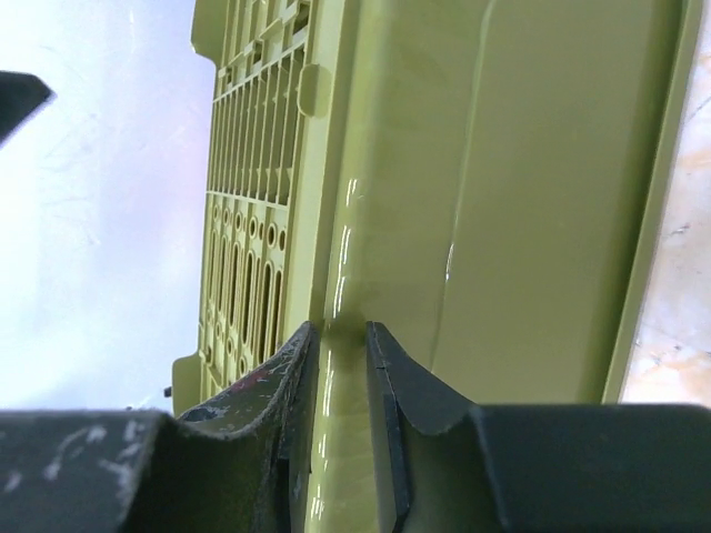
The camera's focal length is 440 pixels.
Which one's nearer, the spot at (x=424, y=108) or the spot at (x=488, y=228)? the spot at (x=424, y=108)
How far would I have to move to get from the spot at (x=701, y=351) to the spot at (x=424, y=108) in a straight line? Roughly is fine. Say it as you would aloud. fifteen centimetres
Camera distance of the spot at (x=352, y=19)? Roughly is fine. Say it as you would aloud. fourteen centimetres
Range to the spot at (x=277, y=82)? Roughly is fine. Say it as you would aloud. twenty centimetres
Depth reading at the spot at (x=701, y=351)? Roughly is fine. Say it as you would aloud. eighteen centimetres
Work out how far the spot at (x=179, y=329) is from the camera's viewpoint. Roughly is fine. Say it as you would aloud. seventy-three centimetres
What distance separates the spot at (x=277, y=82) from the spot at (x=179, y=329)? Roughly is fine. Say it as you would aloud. sixty-two centimetres
